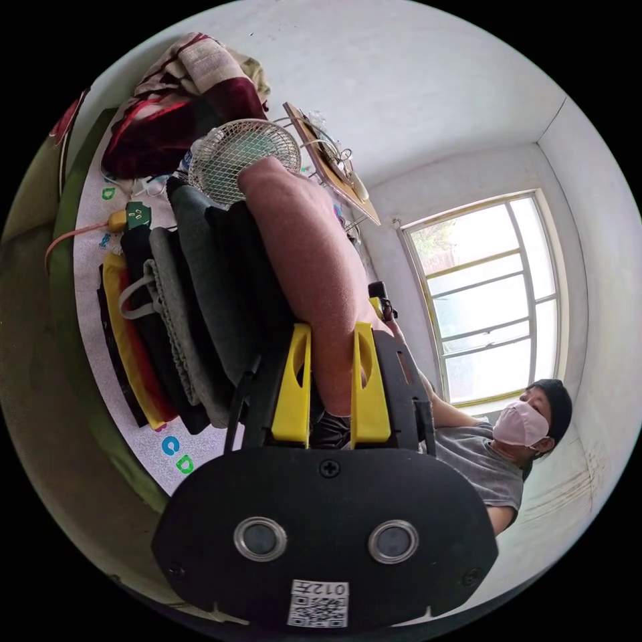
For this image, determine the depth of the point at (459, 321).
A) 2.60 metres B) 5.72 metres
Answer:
A
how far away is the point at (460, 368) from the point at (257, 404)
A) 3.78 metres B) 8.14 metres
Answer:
A
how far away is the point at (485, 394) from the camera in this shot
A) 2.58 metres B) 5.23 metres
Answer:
A
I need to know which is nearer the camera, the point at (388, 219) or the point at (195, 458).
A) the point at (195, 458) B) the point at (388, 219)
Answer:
A
